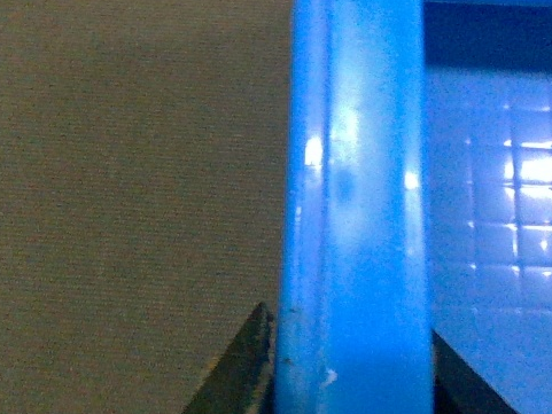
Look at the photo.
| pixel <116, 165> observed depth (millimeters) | 251 |
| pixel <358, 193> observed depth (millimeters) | 70 |
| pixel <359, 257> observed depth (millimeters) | 68 |
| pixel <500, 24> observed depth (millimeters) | 261 |
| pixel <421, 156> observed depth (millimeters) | 72 |
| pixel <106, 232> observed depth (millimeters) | 240 |
